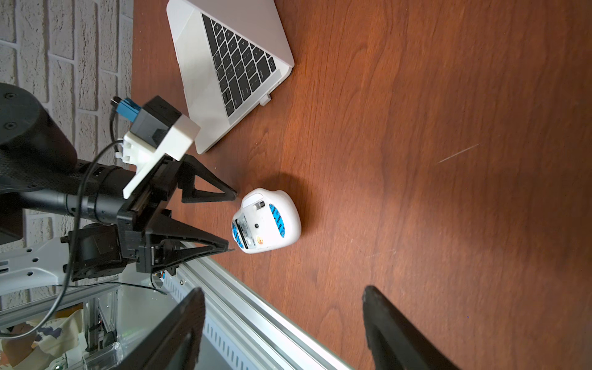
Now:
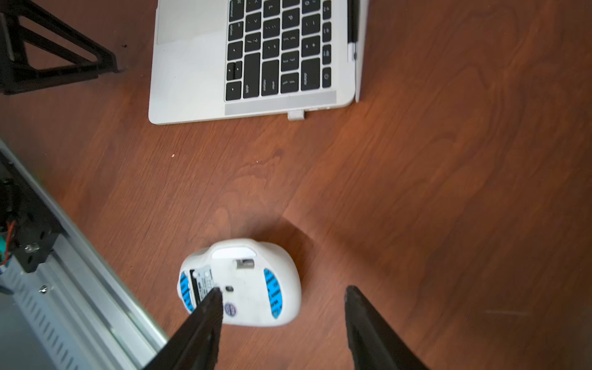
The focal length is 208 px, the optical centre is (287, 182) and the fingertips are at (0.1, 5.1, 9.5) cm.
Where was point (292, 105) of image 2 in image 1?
[260, 95]
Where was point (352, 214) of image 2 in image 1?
[320, 143]
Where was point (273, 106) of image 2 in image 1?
[251, 103]
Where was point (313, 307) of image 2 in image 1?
[318, 223]
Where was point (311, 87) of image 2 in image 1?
[266, 76]
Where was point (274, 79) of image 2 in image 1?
[246, 86]
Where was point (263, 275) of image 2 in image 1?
[269, 209]
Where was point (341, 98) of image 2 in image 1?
[283, 71]
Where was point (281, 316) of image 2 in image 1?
[286, 234]
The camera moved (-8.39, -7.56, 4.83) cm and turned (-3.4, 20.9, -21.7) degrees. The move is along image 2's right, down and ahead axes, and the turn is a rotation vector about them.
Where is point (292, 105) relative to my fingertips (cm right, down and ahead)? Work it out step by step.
Same point in image 1: (260, 95)
Lens distortion: small
Corrected for the turn = (260, 95) rotated by (3.4, -20.9, 21.7) degrees = (218, 52)
Shift in x = 218 - 292 = -74 px
Pixels from centre = 218 - 287 = -69 px
Depth = (focal length * move right - pixels from centre * move ahead) / shift = (208 * (-8.39) - (-69) * 4.83) / (-74) = (-1745.12 - (-333.27)) / (-74) = -1411.85 / (-74) = 19.1 cm
Right of the camera ~ 0.5 cm
Down from the camera ~ -6.6 cm
From the fingertips = (right, down, depth) - fingertips = (0.5, -6.6, 19.1) - (0.1, 5.1, 9.5) = (0.4, -11.7, 9.6) cm
Between the fingers? no
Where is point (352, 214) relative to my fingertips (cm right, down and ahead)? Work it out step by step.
Same point in image 1: (320, 143)
Lens distortion: small
Corrected for the turn = (320, 143) rotated by (3.4, -20.9, 21.7) degrees = (260, 131)
Shift in x = 260 - 352 = -92 px
Pixels from centre = 260 - 287 = -27 px
Depth = (focal length * move right - pixels from centre * move ahead) / shift = (208 * (-8.39) - (-27) * 4.83) / (-92) = (-1745.12 - (-130.41)) / (-92) = -1614.71 / (-92) = 17.6 cm
Right of the camera ~ 5.5 cm
Down from the camera ~ 2.5 cm
From the fingertips = (right, down, depth) - fingertips = (5.5, 2.5, 17.6) - (0.1, 5.1, 9.5) = (5.4, -2.6, 8.1) cm
Between the fingers? no
